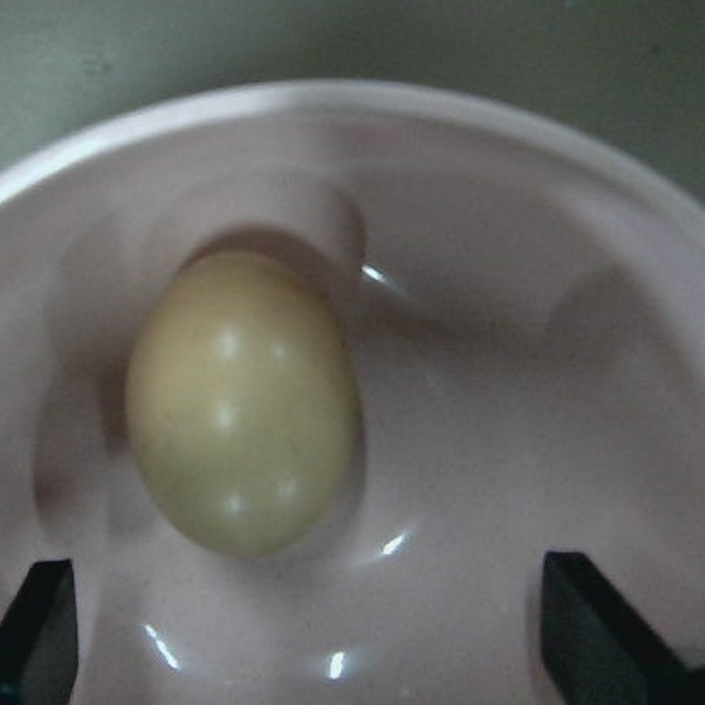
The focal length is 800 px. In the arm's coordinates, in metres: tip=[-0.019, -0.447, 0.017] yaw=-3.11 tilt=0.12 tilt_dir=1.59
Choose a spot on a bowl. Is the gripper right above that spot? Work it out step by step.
Bowl: pixel (566, 340)
Spot straight below the gripper: (298, 540)
Offset right in the image ≈ 0.047 m
Offset up in the image ≈ 0.053 m
Image right, in the arm's axes = (cos(yaw), sin(yaw)) = (cos(-3.11), sin(-3.11)) = (-1.000, -0.032)
Image up, in the arm's axes = (-sin(yaw), cos(yaw)) = (0.032, -1.000)
Move = offset right * image right + offset up * image up = 0.047 * (-1.000, -0.032) + 0.053 * (0.032, -1.000) = (-0.045, -0.055) m
Goal = tip + move = (-0.019, -0.447) + (-0.045, -0.055) = (-0.064, -0.502) m
Length of the move = sqrt((-0.045)^2 + (-0.055)^2) = 0.071 m
Lined up (within 0.02 m)? 0.071 >= 0.02, so no
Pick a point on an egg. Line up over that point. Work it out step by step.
Egg: pixel (242, 391)
Spot straight below the gripper: (298, 540)
Offset right in the image ≈ -0.011 m
Offset up in the image ≈ 0.046 m
Image right, in the arm's axes = (cos(yaw), sin(yaw)) = (cos(-3.11), sin(-3.11)) = (-1.000, -0.032)
Image up, in the arm's axes = (-sin(yaw), cos(yaw)) = (0.032, -1.000)
Move = offset right * image right + offset up * image up = -0.011 * (-1.000, -0.032) + 0.046 * (0.032, -1.000) = (0.012, -0.046) m
Goal = tip + move = (-0.019, -0.447) + (0.012, -0.046) = (-0.007, -0.493) m
Length of the move = sqrt(0.012^2 + (-0.046)^2) = 0.048 m
Lined up to begin with (within 0.02 m)? 0.048 >= 0.02, so no
